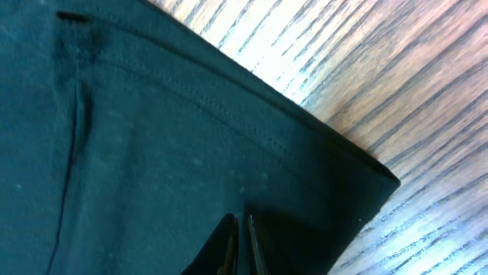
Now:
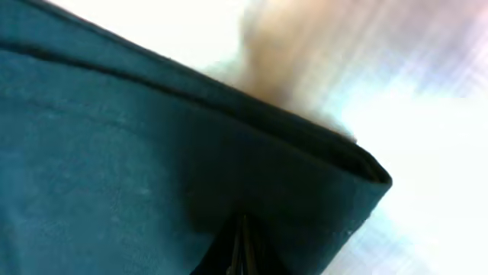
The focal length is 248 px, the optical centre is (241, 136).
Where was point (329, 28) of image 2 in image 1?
[485, 200]
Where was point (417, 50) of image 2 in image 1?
out of view
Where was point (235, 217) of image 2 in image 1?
on the gripper
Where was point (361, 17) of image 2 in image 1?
out of view
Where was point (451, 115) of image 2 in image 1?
out of view
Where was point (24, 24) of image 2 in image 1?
[248, 116]
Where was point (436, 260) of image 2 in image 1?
out of view
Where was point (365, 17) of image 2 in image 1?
out of view
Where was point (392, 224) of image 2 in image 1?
out of view
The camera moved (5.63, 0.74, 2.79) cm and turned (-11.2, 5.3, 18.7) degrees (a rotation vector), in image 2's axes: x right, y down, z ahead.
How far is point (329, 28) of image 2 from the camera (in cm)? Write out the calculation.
Same point in image 1: (485, 200)
Lens distortion: small
With the camera's turn undone = (485, 200) rotated by (11.2, -5.3, -18.7) degrees = (443, 77)
Parallax in x = 443 − 329 = 114 px
Pixels from centre = 443 − 241 = 202 px
Depth = (focal length × move right − pixels from centre × move ahead) ÷ parallax = (248 × 5.63 − 202 × 2.79) ÷ 114 = (1396.24 − 563.58) ÷ 114 = 832.66 ÷ 114 = 7.3 cm
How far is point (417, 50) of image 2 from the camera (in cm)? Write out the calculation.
Same point in image 1: out of view, so can't triangulate
Depth by eye ≈ 7.0 cm
